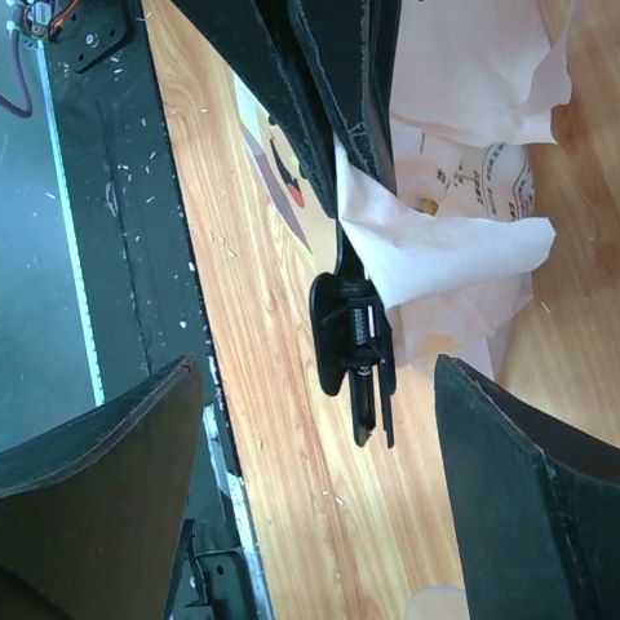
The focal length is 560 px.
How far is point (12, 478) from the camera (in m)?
0.073
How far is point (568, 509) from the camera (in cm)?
6.8
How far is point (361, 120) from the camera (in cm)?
13.8
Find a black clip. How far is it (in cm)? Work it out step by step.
Pixel: (351, 328)
Opposite edges: (315, 343), (391, 333)
Size in the image = √((391 − 315)² + (343 − 333)²) = 77 px
Real size ≈ 2.1 cm
Depth = focal length × real size ÷ size in the image = 560 × 2.1 ÷ 77 = 15.3 cm
